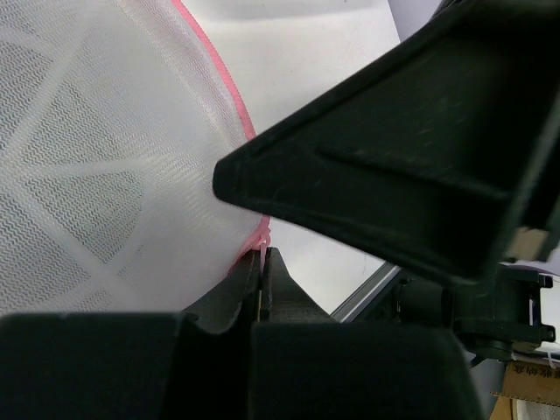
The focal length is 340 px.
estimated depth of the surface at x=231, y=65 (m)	0.309
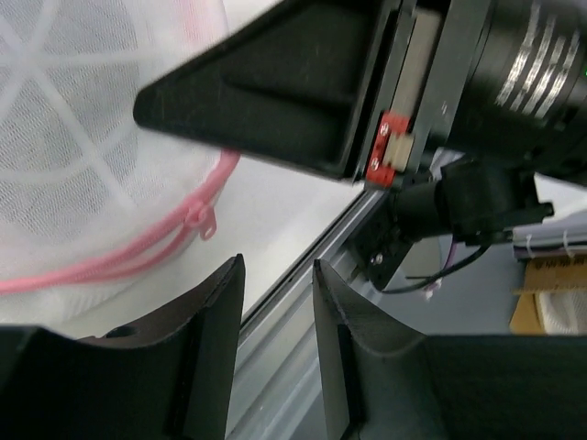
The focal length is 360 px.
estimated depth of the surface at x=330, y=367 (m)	0.085
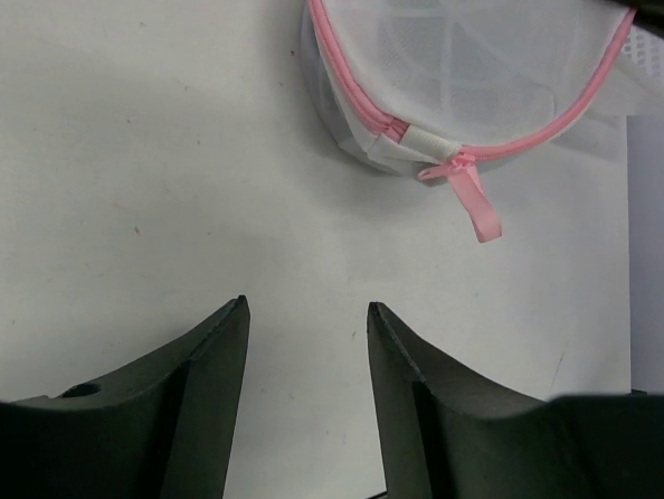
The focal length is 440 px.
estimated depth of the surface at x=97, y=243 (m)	0.189
